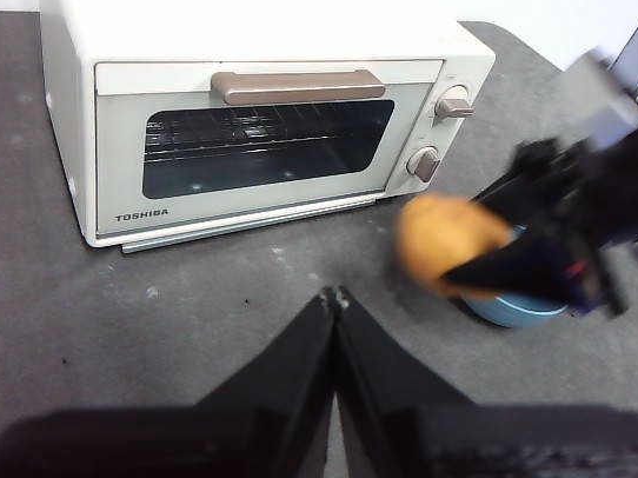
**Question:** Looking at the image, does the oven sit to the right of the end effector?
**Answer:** no

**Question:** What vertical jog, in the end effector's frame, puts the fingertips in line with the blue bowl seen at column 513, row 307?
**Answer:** Shift 7.5 in down.

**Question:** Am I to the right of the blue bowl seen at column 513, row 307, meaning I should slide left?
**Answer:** no

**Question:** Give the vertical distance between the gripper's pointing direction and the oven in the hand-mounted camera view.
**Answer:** Around 0.4 in up, I think.

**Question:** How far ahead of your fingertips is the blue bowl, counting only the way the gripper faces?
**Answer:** It's 12.2 in.

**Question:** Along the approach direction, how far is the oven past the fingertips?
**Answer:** Still 10.3 in.

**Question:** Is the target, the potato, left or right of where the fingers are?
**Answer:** Going by the photo, right.

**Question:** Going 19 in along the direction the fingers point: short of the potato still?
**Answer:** no

